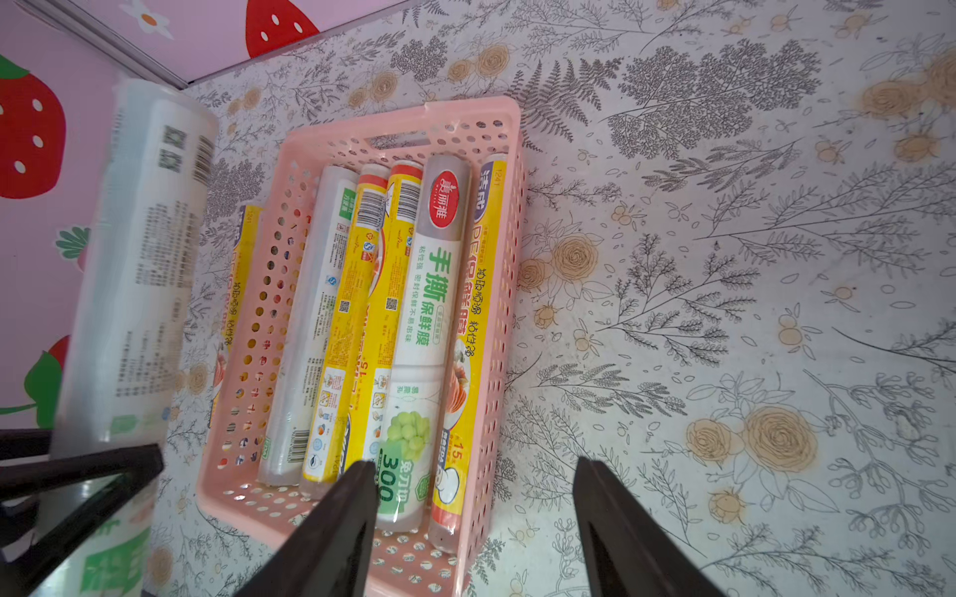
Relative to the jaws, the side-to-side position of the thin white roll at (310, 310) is 167 mm to the left.
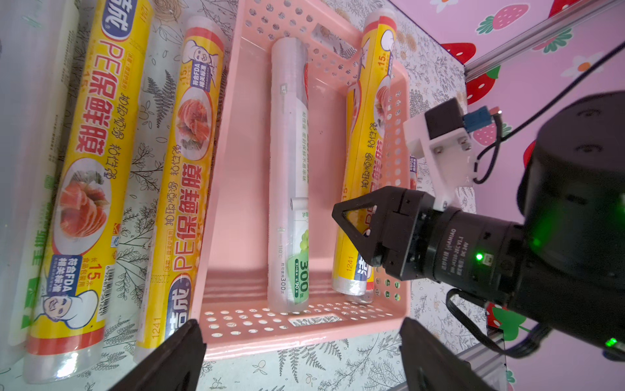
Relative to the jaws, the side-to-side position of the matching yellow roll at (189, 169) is 108 mm to the left.
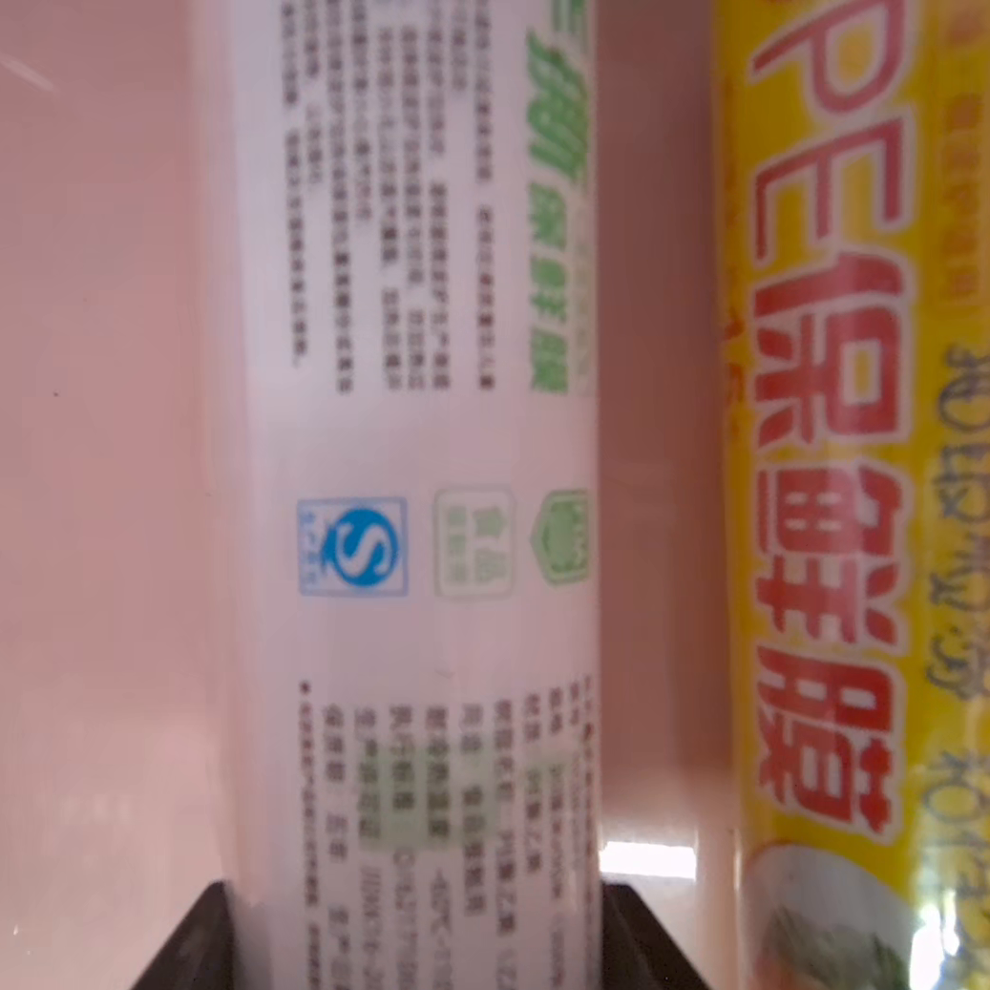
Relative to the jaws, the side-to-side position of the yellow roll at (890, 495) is 59 mm to the right.
